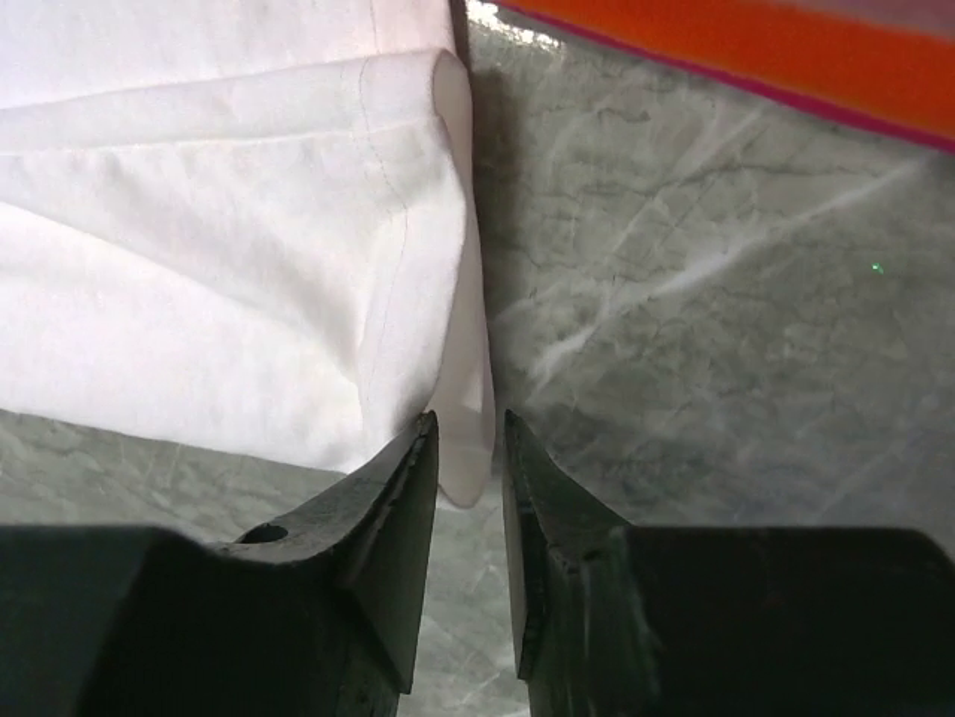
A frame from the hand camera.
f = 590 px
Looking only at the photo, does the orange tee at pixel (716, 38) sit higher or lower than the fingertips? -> higher
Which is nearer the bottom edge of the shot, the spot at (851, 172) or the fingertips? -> the fingertips
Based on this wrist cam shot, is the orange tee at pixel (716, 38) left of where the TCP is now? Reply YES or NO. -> NO
